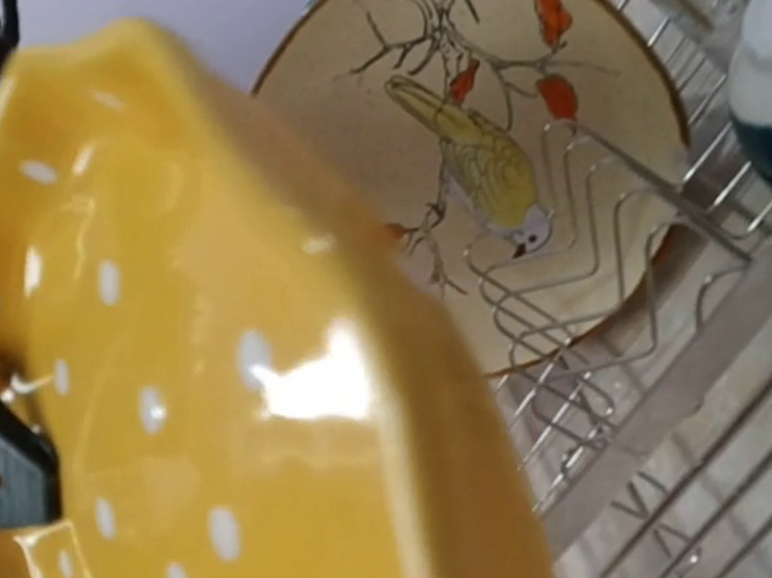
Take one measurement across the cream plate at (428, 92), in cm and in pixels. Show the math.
Real size: about 13.9 cm
Edges: (387, 221), (629, 25)
Apparent size = sqrt((629 - 387)^2 + (221 - 25)^2) = 311 px
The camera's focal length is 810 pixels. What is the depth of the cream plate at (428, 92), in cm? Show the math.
Distance from the camera = focal length * real size / apparent size = 810 * 13.9 / 311 = 36.2 cm
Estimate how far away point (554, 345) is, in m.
0.385
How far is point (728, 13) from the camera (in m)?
0.287
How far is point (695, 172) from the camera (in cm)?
38.6
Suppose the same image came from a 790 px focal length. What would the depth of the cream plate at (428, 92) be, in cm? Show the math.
Distance from the camera = focal length * real size / apparent size = 790 * 13.9 / 311 = 35.3 cm
